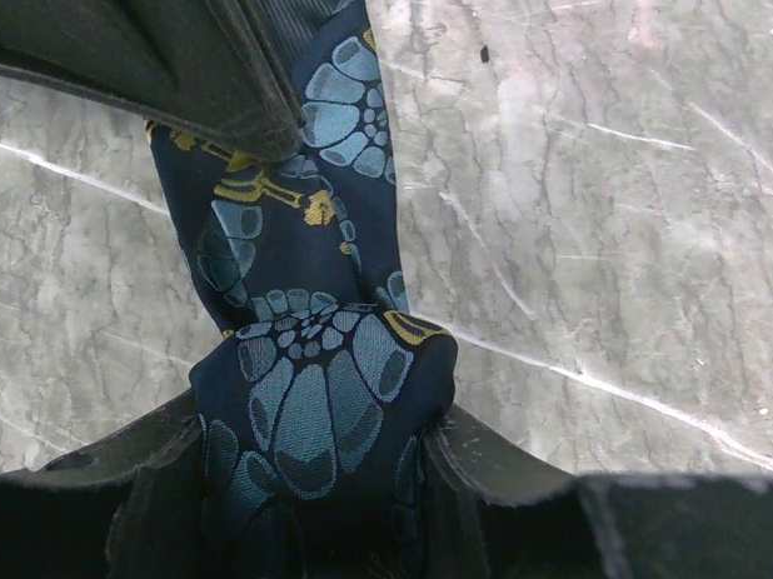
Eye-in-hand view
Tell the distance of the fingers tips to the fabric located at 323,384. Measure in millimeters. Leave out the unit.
45
